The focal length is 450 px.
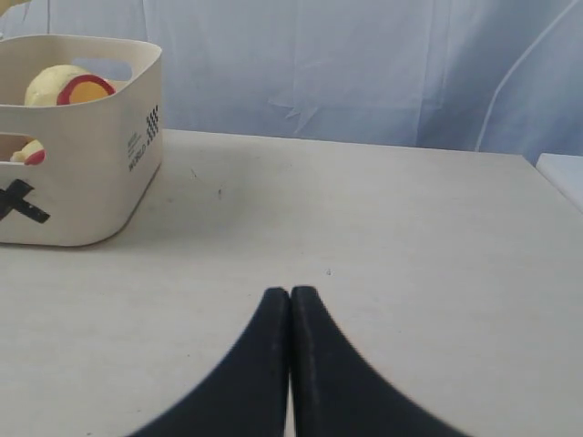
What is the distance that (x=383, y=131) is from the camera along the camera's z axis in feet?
2.564

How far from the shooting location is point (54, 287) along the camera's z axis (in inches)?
14.86

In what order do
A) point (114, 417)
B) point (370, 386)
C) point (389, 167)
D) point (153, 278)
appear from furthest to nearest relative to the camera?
1. point (389, 167)
2. point (153, 278)
3. point (114, 417)
4. point (370, 386)

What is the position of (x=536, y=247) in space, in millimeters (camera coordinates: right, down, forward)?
(257, 49, 471)

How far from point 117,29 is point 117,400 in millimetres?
621

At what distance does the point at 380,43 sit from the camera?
2.318 ft

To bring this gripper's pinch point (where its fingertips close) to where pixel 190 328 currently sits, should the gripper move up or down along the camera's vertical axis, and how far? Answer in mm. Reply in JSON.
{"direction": "down", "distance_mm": 68}

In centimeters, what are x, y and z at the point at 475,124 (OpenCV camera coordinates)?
(31.3, -12.8, 76.2)

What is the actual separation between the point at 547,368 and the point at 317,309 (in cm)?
31.9

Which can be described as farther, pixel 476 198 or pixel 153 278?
pixel 476 198

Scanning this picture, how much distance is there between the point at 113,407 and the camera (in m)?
0.290

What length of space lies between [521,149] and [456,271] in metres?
0.450

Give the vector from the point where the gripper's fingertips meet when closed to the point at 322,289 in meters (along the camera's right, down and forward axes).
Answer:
(0.030, 0.047, 0.275)

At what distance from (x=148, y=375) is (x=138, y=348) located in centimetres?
2.6

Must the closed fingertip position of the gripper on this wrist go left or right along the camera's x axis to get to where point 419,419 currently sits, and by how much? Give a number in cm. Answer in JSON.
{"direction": "right", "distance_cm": 1.8}

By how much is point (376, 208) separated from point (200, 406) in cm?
46.8

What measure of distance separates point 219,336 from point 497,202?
38.0cm

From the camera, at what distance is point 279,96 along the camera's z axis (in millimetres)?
766

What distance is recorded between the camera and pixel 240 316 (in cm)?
36.3

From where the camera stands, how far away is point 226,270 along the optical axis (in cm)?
40.9

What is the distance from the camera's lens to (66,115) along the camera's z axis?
34.6cm

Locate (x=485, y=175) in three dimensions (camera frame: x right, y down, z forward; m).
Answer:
(0.264, -0.033, 0.607)

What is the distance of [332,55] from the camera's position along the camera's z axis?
0.722 meters

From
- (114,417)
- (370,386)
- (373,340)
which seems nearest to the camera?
(370,386)

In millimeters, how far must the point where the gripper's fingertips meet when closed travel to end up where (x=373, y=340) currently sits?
252

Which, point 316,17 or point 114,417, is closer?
point 114,417

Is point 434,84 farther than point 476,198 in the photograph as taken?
Yes
